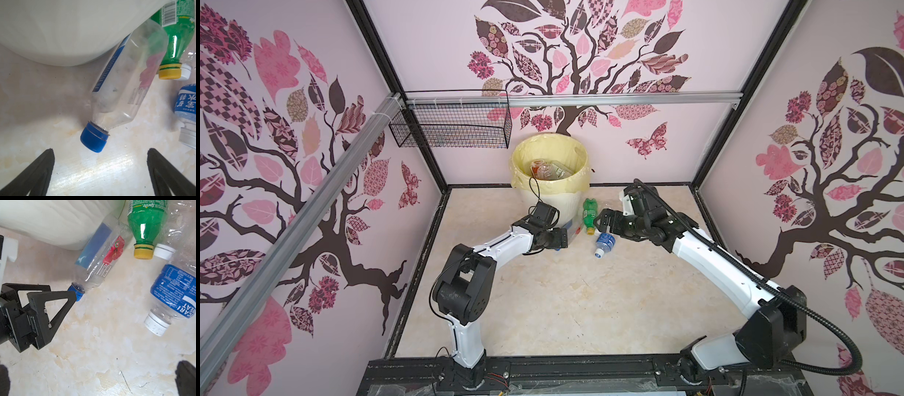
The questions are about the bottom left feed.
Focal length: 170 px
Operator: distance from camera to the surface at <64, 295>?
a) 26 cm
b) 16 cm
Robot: a)
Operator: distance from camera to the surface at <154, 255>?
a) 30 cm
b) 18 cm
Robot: a)
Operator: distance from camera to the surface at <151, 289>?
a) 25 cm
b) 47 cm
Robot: a)
